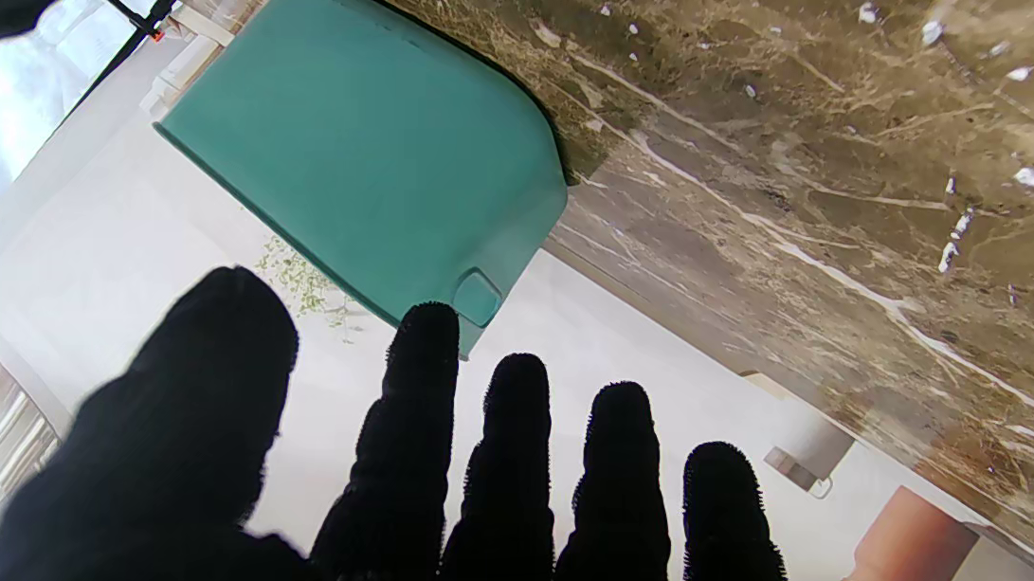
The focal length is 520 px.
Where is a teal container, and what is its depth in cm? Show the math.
Location: (374, 141)
Edge pixels: (301, 253), (465, 53)
Apparent size = √((465 − 301)² + (253 − 53)²) = 259 px
Real size ≈ 14.2 cm
Depth = focal length × real size ÷ apparent size = 520 × 14.2 ÷ 259 = 28.5 cm
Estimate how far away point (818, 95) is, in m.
0.161
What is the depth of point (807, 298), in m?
0.283
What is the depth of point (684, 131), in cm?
22.6
